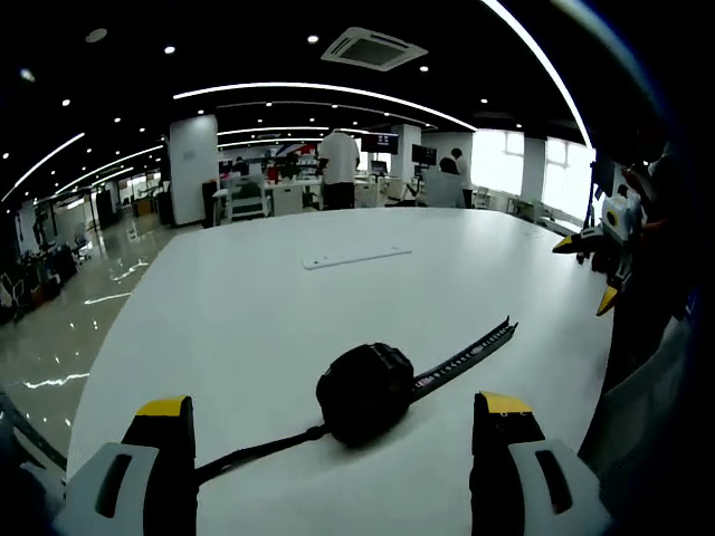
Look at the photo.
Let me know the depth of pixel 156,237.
I'd say 356.6 cm.
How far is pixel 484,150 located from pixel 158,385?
Somewhere around 679.7 cm.
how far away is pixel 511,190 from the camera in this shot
Around 420.0 cm.
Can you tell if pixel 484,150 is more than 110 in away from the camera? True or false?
true
